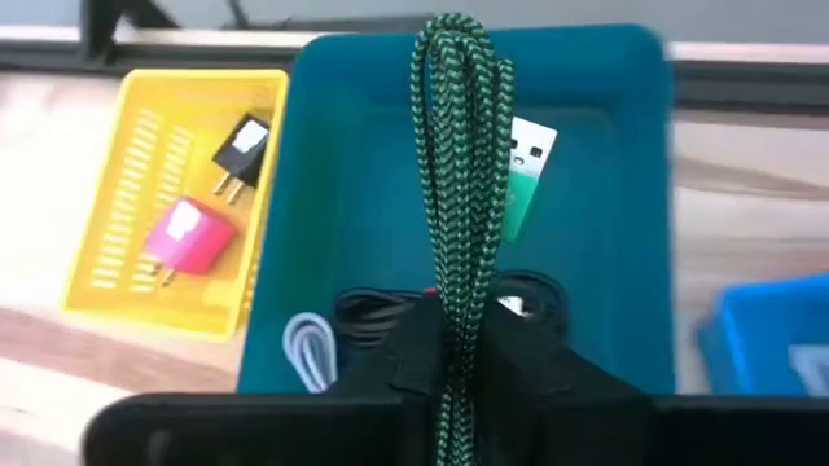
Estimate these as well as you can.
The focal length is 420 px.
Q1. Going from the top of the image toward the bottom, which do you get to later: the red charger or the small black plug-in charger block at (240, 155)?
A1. The red charger

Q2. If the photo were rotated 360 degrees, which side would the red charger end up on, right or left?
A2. Left

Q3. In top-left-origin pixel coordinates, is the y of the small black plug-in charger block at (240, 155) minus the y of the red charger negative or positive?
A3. Negative

